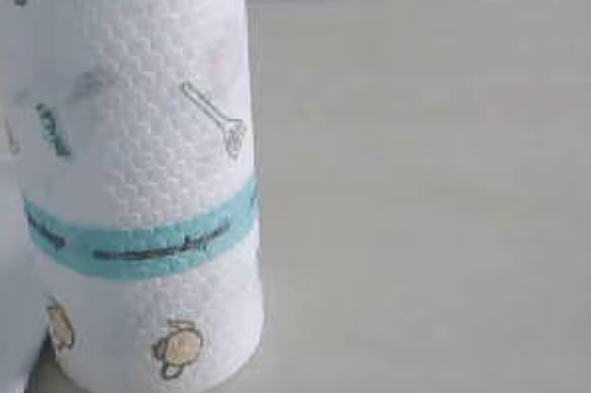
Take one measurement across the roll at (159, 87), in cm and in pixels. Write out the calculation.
Physical span ≈ 7.8 cm
Opposite edges: (5, 97), (251, 82)
Span in the image = √((251 − 5)² + (97 − 82)²) = 246 px
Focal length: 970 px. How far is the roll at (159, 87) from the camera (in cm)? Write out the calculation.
Depth = focal length × physical span / span in the image = 970 × 7.8 / 246 = 30.8 cm
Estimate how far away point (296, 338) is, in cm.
39.9
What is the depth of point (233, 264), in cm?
35.6
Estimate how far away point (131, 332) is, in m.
0.350
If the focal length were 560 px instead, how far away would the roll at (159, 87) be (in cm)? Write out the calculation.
Depth = focal length × physical span / span in the image = 560 × 7.8 / 246 = 17.8 cm
